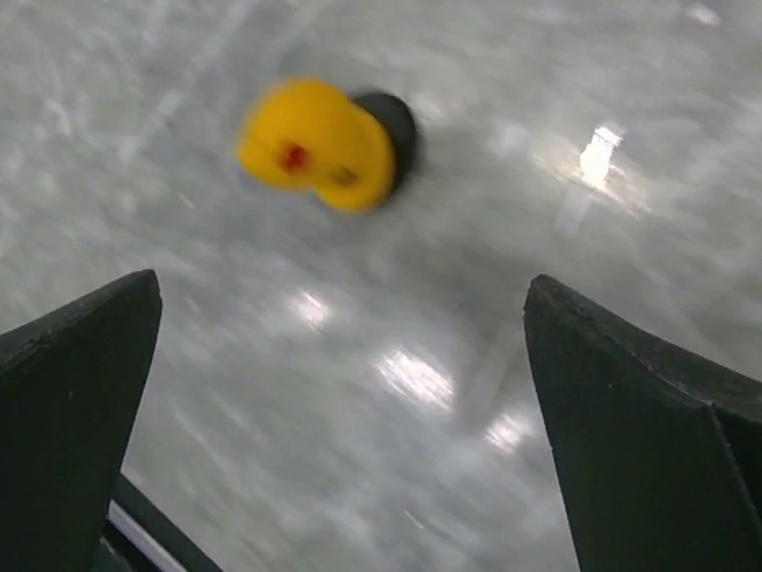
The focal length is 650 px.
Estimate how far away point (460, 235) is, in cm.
22.8
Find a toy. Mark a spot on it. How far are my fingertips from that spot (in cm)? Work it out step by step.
Where the fingertips would meet: at (336, 292), depth ≈ 14.9 cm
Toy: at (316, 139), depth ≈ 19.7 cm
Ahead = object depth − fingertip depth = 19.7 − 14.9 = 4.8 cm
Right of the fingertips ≈ -0.8 cm
Down from the fingertips ≈ -4.0 cm
Straight-line distance = √(ahead² + right² + down²) = √(4.8² + (-0.8)² + (-4.0)²) = 6.3 cm
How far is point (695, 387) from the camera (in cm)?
8.3
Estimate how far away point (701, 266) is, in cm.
19.3
